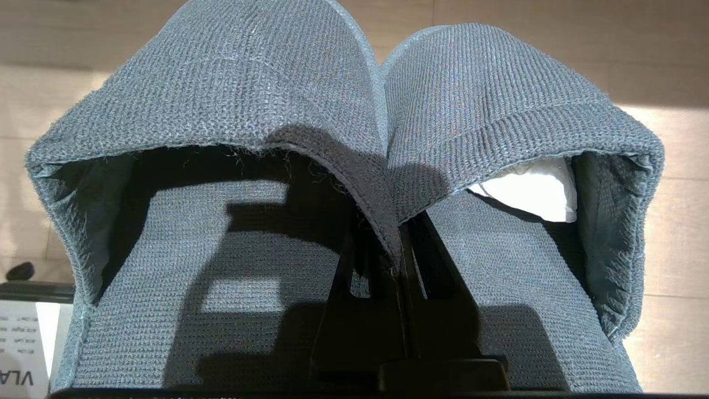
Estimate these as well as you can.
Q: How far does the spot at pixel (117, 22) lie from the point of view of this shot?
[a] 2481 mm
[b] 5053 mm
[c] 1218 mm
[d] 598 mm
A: [d] 598 mm
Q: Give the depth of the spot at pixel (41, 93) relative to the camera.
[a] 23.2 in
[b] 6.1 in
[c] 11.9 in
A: [a] 23.2 in
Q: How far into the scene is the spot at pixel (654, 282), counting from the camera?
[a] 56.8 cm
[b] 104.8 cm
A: [a] 56.8 cm
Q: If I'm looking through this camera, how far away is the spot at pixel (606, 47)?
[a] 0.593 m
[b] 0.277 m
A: [a] 0.593 m
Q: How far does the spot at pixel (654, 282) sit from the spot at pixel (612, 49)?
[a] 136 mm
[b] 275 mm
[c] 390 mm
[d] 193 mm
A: [c] 390 mm
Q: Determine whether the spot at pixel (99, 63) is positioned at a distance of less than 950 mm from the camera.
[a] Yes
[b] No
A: [a] Yes
